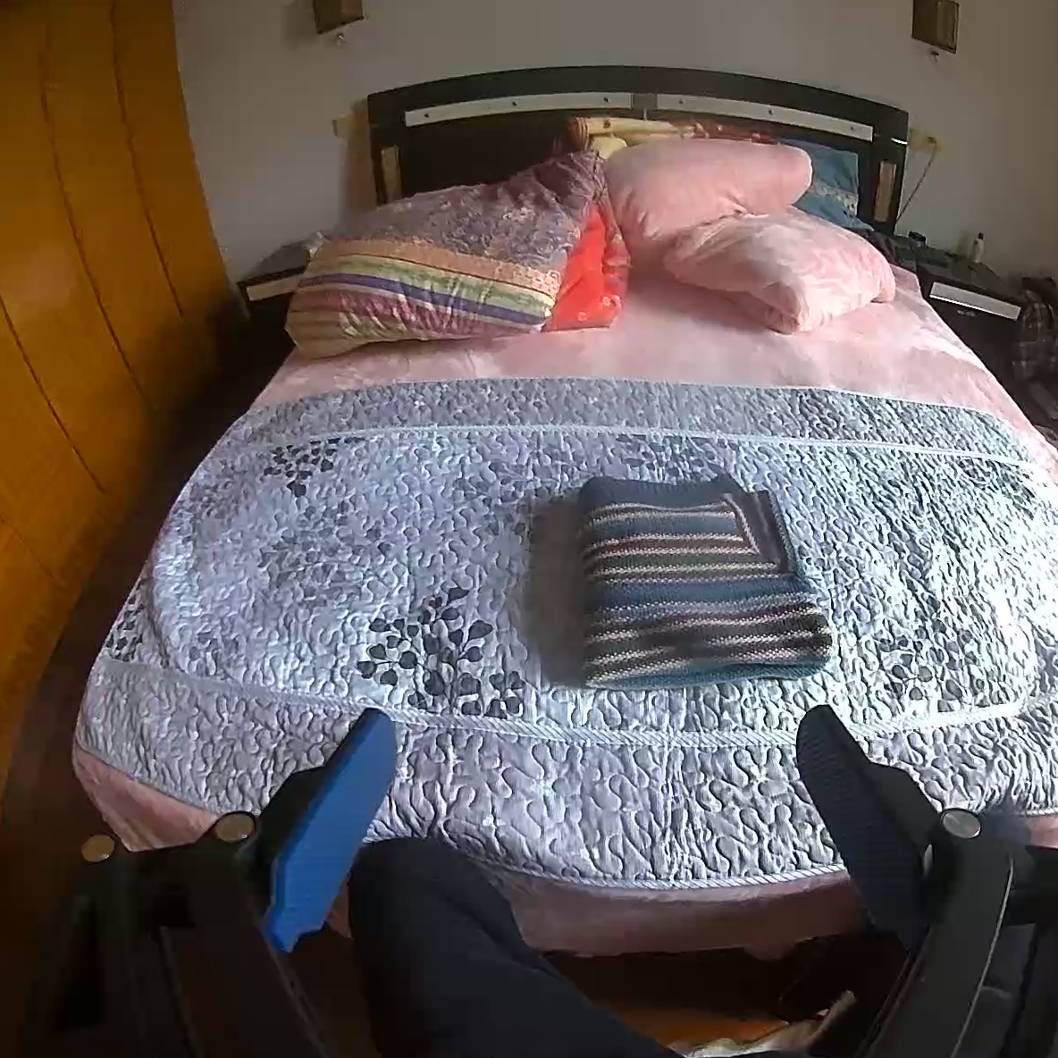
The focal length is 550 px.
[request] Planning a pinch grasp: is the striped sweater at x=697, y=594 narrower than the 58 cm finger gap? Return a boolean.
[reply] True
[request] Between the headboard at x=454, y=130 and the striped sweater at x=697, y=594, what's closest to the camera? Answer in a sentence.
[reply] That would be the striped sweater.
